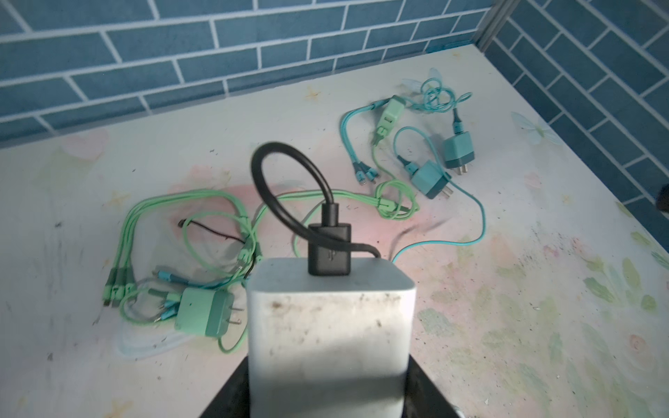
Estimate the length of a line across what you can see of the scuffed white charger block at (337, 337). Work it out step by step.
Real size ≈ 4.9 cm
Opposite edges: (248, 337), (410, 337)
Size in the image = 410 − 248 = 162 px
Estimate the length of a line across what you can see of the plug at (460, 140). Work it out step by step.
Real size ≈ 4.6 cm
Opposite edges: (443, 142), (471, 140)
Size in the image = √((471 − 443)² + (142 − 140)²) = 28 px
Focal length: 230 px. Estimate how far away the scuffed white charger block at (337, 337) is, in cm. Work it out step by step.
Depth = focal length × real size / size in the image = 230 × 4.9 / 162 = 7.0 cm
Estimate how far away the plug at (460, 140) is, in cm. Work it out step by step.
Depth = focal length × real size / size in the image = 230 × 4.6 / 28 = 37.8 cm
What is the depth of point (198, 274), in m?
0.277
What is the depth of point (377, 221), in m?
0.343
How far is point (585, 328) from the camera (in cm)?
33.8
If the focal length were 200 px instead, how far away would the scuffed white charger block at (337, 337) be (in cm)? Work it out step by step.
Depth = focal length × real size / size in the image = 200 × 4.9 / 162 = 6.0 cm
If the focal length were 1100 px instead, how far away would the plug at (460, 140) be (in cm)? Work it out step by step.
Depth = focal length × real size / size in the image = 1100 × 4.6 / 28 = 180.7 cm
